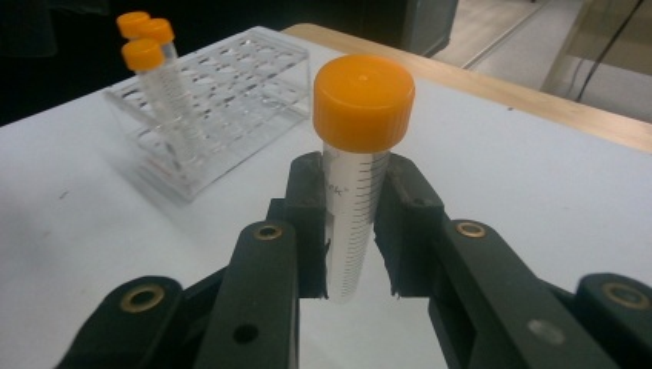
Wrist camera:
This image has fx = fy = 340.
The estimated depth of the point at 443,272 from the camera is 3in.
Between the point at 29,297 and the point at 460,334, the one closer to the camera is the point at 460,334.
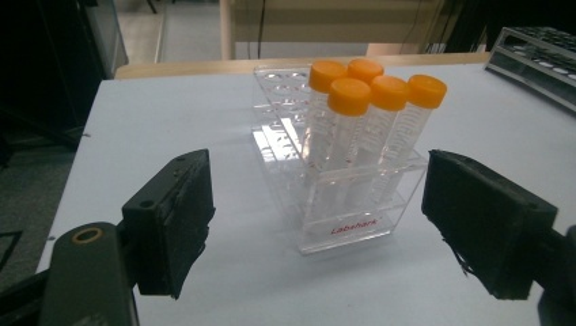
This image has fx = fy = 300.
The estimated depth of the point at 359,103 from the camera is 6in.
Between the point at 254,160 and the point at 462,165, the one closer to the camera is the point at 462,165.
